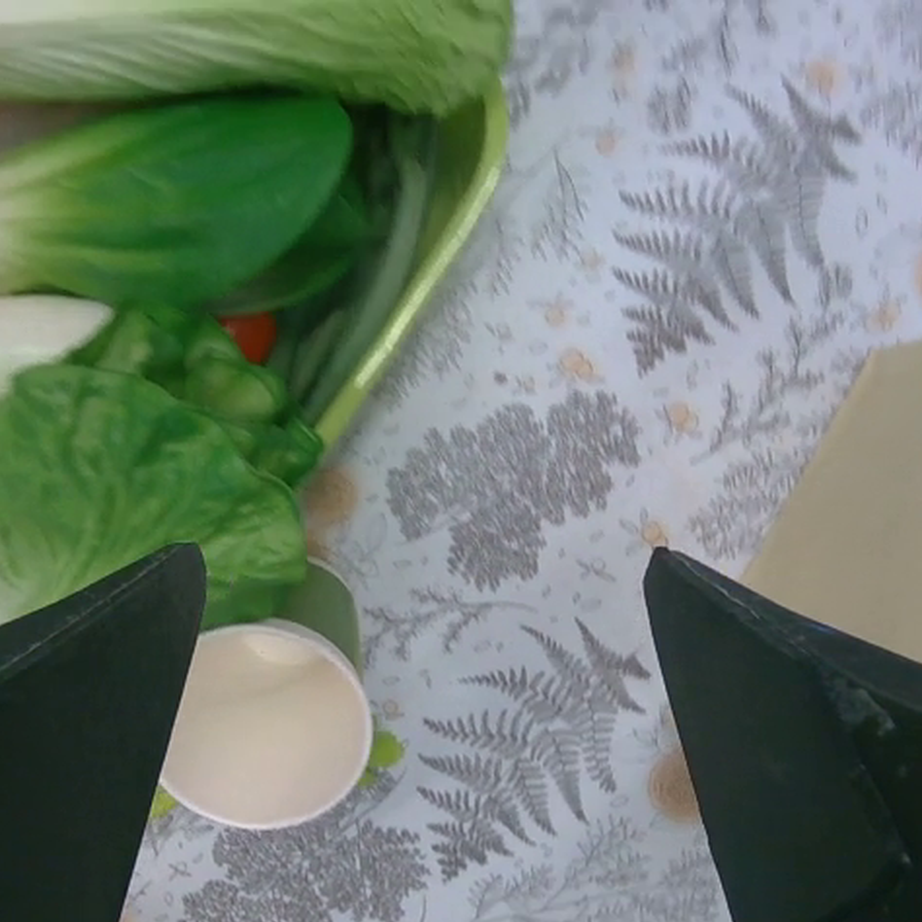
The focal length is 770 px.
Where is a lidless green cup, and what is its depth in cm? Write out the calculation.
Pixel: (273, 740)
Endpoints: (252, 830), (305, 577)
Span in pixels = sqrt((305 - 252)^2 + (830 - 577)^2) = 258 px
True span: about 10.4 cm
Depth = focal length * true span / span in pixels = 770 * 10.4 / 258 = 31.0 cm
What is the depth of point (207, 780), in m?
0.30
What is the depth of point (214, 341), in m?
0.30
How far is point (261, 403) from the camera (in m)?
0.31
